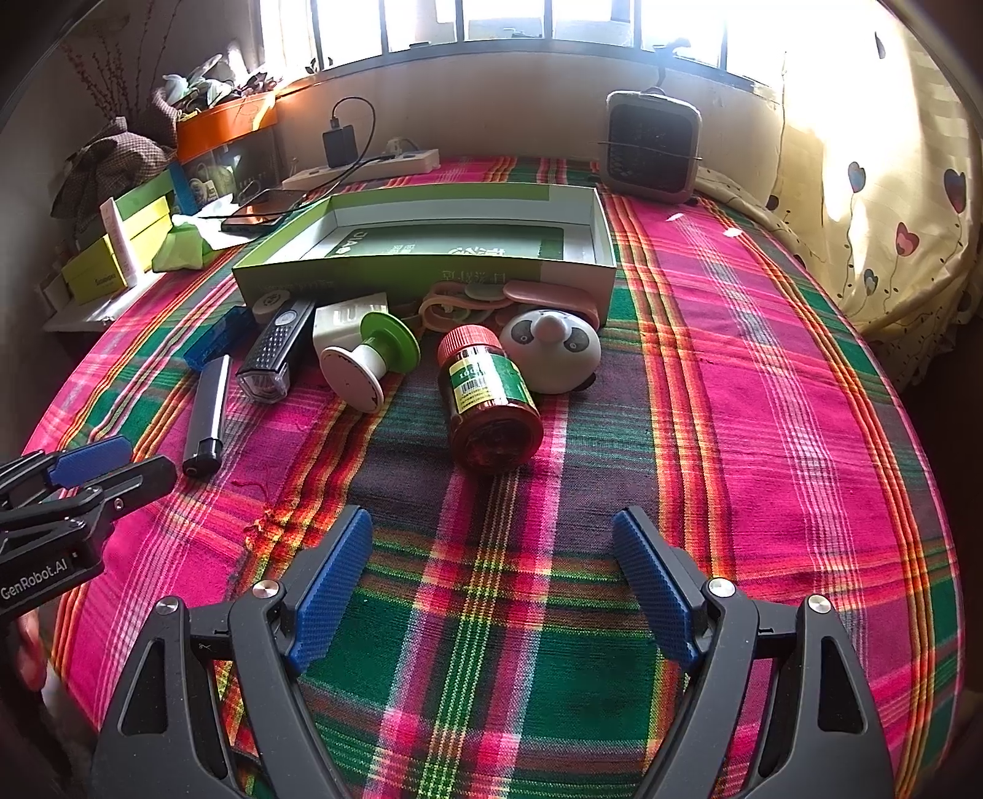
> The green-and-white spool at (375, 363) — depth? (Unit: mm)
149
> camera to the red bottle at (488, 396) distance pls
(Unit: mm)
118
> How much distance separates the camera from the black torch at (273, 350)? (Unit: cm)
15.9
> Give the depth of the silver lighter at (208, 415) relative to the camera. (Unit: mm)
151
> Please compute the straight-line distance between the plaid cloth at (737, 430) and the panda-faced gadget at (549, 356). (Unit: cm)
9.4
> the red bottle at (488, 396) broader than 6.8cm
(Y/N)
N
